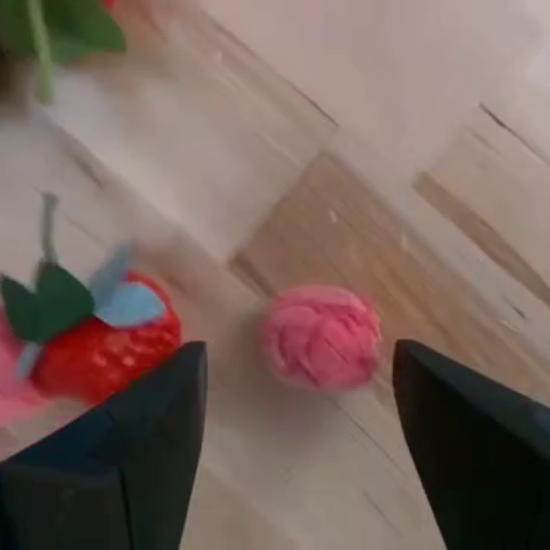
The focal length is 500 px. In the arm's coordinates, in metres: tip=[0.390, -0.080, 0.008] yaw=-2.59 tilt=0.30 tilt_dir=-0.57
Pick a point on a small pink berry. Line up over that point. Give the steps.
Small pink berry: pixel (323, 336)
Going straight down, the gripper lands at: (306, 361)
Offset right in the image: about 0.003 m
Offset up in the image: about 0.005 m
Image right, in the arm's axes = (cos(yaw), sin(yaw)) = (cos(-2.59), sin(-2.59)) = (-0.852, -0.524)
Image up, in the arm's axes = (-sin(yaw), cos(yaw)) = (0.524, -0.852)
Move = offset right * image right + offset up * image up = 0.003 * (-0.852, -0.524) + 0.005 * (0.524, -0.852) = (0.000, -0.006) m
Goal = tip + move = (0.390, -0.080) + (0.000, -0.006) = (0.390, -0.086) m
Length of the move = sqrt(0.000^2 + (-0.006)^2) = 0.006 m
Lined up already (within 0.02 m)? 0.006 < 0.02, so yes
